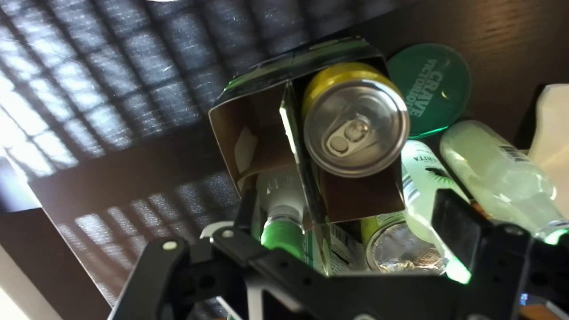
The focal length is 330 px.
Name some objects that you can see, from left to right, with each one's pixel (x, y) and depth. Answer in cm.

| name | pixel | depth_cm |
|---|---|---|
| glass bottle | [280, 193] | 22.1 |
| cardboard bottle carrier | [367, 194] | 24.1 |
| glass bottle | [423, 174] | 26.0 |
| green plastic lid | [434, 81] | 28.9 |
| glass bottle | [510, 187] | 22.3 |

